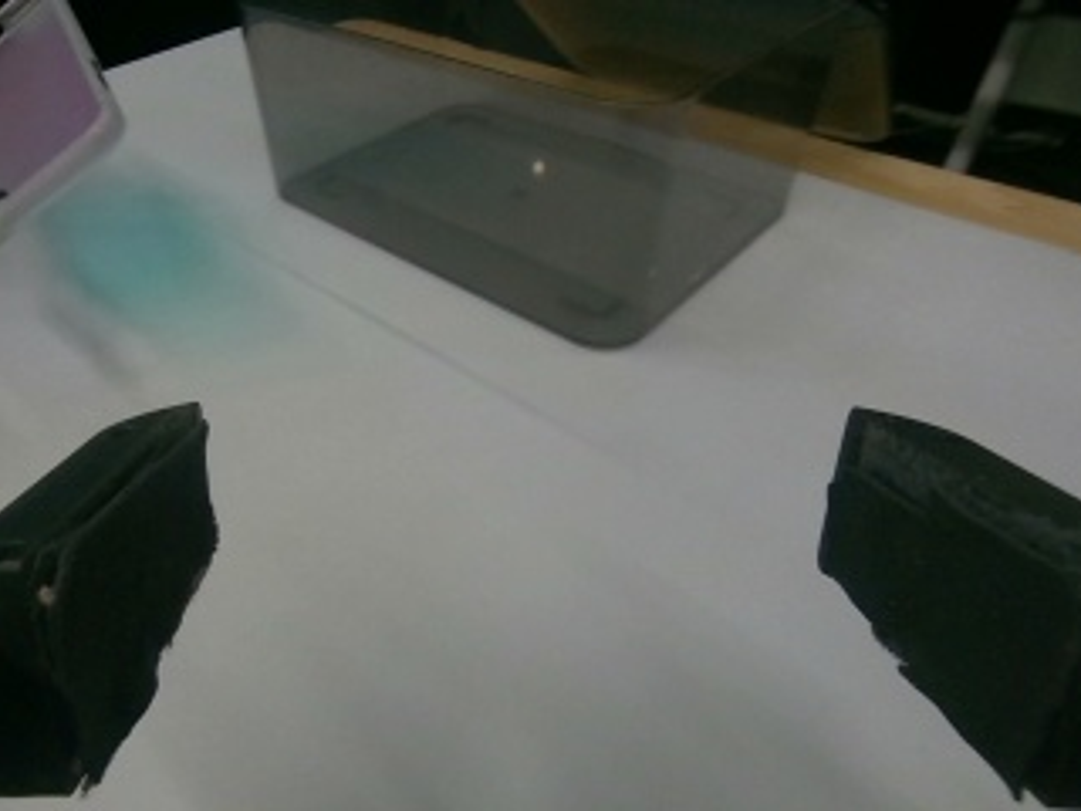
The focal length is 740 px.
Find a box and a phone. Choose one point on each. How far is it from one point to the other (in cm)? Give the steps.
Box: pixel (548, 143), depth ≈ 24.8 cm
Phone: pixel (28, 119), depth ≈ 27.3 cm
Gap across the image ≈ 19.2 cm
Depth gap = 27.3 − 24.8 = 2.5 cm
Total distance = √(gap across the image² + depth gap²) = √(19.2² + 2.5²) = 19.4 cm
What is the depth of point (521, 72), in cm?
43.9
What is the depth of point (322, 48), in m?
0.303
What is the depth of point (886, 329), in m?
0.294
